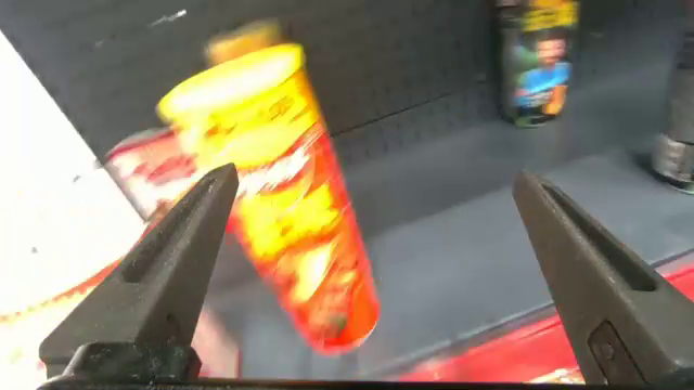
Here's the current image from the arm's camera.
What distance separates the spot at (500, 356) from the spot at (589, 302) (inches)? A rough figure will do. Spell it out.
Seven inches.

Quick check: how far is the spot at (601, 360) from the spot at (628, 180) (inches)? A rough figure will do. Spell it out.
Thirteen inches.

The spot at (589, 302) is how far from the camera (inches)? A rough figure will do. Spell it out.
Three inches.

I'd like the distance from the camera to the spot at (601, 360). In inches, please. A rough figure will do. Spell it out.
Three inches.

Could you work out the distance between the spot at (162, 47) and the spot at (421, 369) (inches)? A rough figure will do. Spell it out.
Sixteen inches.

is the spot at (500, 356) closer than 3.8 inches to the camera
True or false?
False.

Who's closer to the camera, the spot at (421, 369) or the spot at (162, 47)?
The spot at (421, 369).

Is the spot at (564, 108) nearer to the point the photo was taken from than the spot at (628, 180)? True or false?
False.

